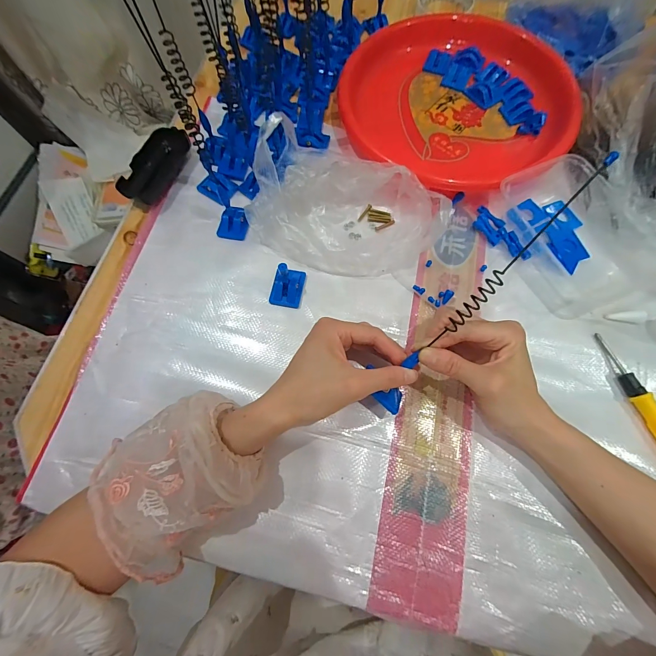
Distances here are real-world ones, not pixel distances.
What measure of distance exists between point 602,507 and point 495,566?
9.9cm

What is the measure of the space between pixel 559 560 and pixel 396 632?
0.165 metres

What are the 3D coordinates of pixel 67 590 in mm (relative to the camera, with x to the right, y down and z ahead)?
(-178, 179, 216)

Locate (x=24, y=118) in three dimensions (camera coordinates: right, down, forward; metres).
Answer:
(-0.858, -0.594, 0.893)

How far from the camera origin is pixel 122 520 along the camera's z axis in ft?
0.745

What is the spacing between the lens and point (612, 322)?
0.337 m

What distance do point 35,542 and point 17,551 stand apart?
10 mm

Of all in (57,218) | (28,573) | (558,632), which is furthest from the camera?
(57,218)

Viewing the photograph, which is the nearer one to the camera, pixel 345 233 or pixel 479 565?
pixel 479 565

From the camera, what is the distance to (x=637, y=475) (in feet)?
0.831

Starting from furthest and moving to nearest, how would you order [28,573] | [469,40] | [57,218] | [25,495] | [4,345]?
1. [57,218]
2. [4,345]
3. [469,40]
4. [25,495]
5. [28,573]

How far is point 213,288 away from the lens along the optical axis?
1.207 ft

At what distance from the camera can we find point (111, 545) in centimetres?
22.0

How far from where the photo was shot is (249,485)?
24.7 centimetres

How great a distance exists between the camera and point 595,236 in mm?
371

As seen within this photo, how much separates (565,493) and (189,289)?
42.6cm

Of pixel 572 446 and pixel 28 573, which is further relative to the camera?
pixel 572 446

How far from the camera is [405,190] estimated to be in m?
0.370

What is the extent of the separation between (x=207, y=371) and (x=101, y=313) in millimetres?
149

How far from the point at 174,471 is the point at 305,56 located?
22.15 inches

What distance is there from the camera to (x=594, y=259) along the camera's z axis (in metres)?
0.358

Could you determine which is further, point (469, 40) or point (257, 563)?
point (469, 40)

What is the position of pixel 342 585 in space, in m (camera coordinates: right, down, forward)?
(0.012, 0.219, 0.269)
